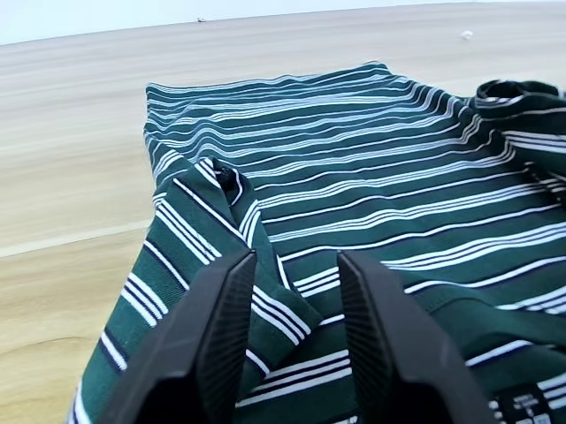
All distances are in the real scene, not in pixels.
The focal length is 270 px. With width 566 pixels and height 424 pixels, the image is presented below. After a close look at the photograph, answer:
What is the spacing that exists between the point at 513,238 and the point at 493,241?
0.013m

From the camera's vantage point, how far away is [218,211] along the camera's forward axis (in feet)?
0.486

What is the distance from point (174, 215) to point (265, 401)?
102 millimetres

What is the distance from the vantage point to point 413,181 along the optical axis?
18.8 centimetres

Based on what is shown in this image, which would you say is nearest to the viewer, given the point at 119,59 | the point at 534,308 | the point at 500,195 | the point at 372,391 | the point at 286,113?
the point at 372,391

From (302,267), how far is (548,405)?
10.5cm

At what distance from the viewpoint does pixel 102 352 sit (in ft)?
0.364

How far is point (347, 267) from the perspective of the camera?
0.088 metres

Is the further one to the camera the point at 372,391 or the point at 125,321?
the point at 125,321

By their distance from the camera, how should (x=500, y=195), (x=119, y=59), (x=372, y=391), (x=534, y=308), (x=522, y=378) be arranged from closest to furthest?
(x=372, y=391)
(x=522, y=378)
(x=534, y=308)
(x=500, y=195)
(x=119, y=59)

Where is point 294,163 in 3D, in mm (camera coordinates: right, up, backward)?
(7, 50, -202)

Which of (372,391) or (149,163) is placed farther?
(149,163)

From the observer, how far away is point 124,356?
0.109m

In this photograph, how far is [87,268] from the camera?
144 mm

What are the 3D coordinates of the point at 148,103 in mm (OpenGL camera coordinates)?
(-147, 135, -287)

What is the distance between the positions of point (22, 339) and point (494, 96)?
0.322m

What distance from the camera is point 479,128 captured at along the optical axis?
0.215m

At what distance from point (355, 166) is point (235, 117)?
0.127 m

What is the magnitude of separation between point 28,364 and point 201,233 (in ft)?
0.290

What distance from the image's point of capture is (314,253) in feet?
0.479

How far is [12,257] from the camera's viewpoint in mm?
149

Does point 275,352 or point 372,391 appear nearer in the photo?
point 372,391

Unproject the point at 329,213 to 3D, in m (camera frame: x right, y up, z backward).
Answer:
(0.027, 0.010, -0.167)
